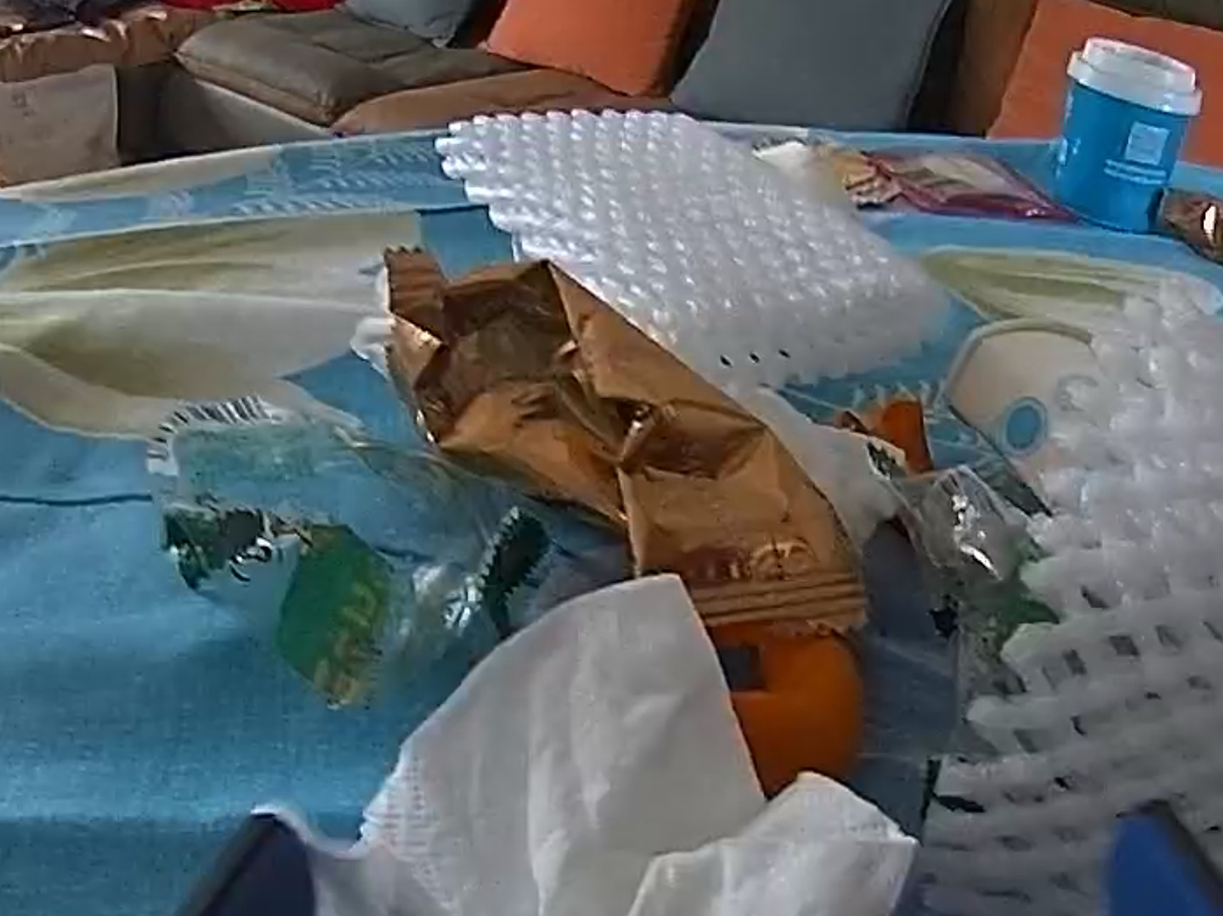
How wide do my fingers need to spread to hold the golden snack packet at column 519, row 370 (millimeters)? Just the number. 28
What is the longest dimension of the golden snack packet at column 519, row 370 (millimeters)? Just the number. 89
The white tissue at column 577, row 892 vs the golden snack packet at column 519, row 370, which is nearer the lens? white tissue
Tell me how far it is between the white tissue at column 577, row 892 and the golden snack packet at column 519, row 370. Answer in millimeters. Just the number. 88
